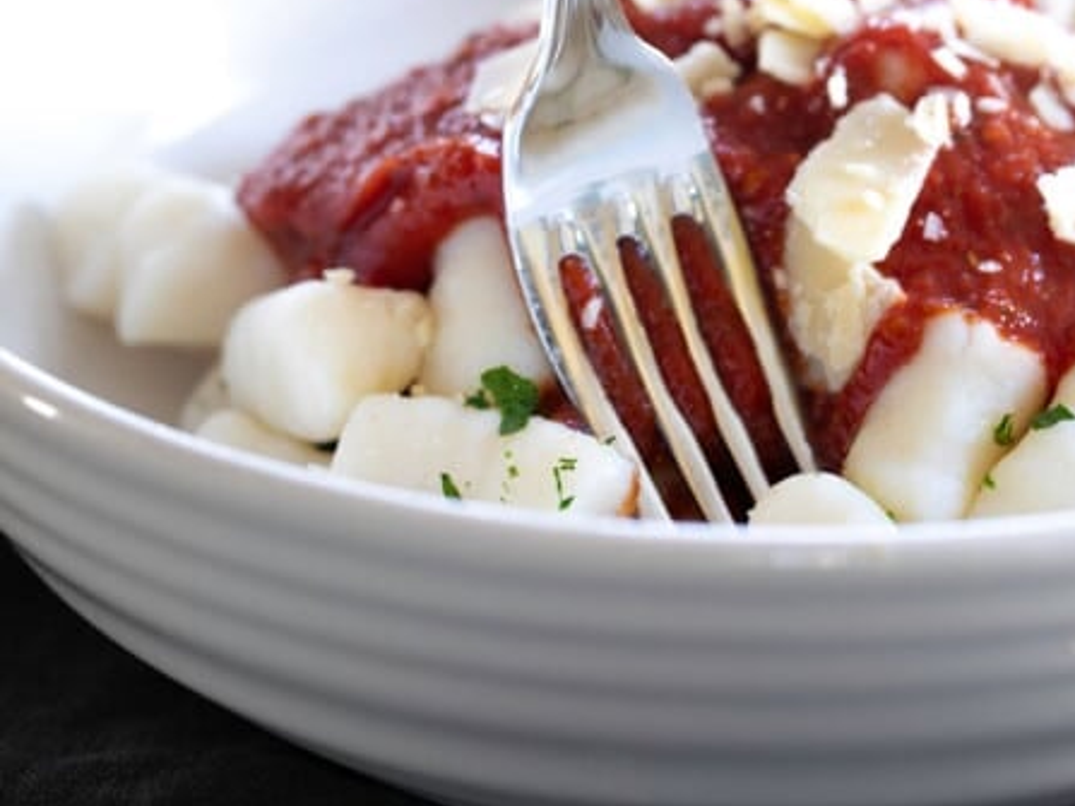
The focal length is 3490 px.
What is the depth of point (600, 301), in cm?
33.7
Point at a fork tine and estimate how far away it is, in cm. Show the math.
Pixel: (640, 342)
Edges: (597, 203), (717, 523)
Apparent size = sqrt((717 - 597)^2 + (523 - 203)^2) = 342 px
True size: about 3.3 cm
Distance from the camera = focal length * true size / apparent size = 3490 * 3.3 / 342 = 33.7 cm
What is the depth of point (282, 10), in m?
0.43
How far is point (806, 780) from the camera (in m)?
0.29
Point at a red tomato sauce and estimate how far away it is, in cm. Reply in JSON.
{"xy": [758, 147], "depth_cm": 35.0}
